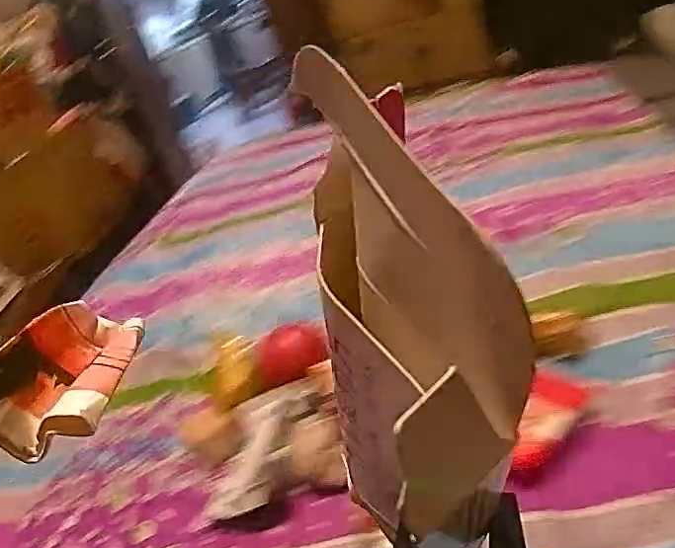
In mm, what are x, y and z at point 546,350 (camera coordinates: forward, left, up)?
(474, -169, -61)

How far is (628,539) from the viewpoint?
315mm

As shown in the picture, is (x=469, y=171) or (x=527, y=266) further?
(x=469, y=171)

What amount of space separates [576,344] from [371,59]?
1.528 meters

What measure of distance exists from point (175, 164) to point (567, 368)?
2267mm

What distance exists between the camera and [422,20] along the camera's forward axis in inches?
67.58

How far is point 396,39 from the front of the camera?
5.783 ft

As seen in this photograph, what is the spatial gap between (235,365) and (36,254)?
1374mm

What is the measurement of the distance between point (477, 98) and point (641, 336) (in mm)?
921

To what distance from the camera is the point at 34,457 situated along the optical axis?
242mm

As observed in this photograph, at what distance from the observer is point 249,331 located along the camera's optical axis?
2.302 ft

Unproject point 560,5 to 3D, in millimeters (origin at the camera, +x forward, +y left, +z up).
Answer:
(1617, -622, 830)

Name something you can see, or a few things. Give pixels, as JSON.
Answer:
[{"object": "opened carton", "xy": [410, 291]}]

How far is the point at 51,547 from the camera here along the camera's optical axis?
483 millimetres

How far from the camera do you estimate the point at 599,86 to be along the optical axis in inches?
45.18

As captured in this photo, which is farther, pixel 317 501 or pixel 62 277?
pixel 62 277

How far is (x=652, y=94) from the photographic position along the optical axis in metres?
1.024

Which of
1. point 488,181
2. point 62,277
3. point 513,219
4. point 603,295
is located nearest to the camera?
point 603,295
